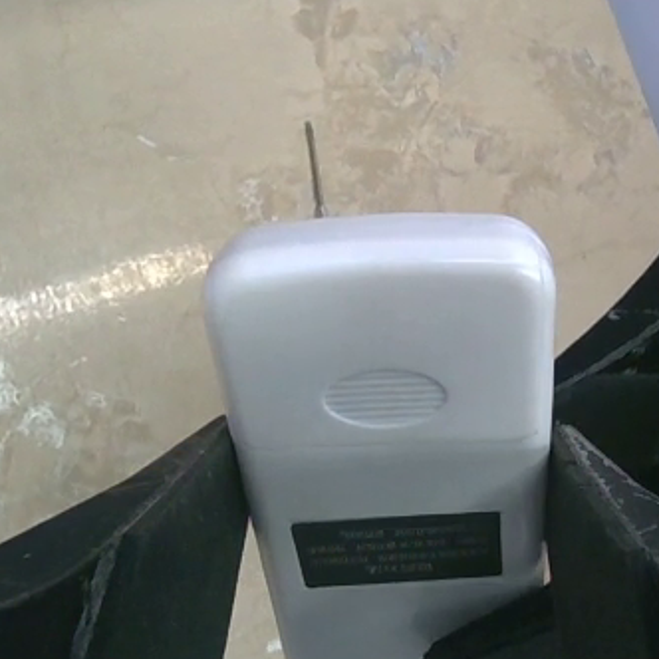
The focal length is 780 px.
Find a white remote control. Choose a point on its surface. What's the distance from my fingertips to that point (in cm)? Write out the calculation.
Where the fingertips would meet: at (396, 442), depth: about 14.8 cm
White remote control: at (384, 328), depth: about 11.4 cm
Ahead = object depth - fingertip depth = 11.4 - 14.8 = -3.4 cm
Right of the fingertips: about 0.0 cm
Down from the fingertips: about -2.2 cm
Distance = sqrt(ahead^2 + right^2 + down^2) = sqrt((-3.4)^2 + 0.0^2 + (-2.2)^2) = 4.0 cm
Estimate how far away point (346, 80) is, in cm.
46.3
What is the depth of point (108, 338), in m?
0.353
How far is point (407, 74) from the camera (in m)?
0.493
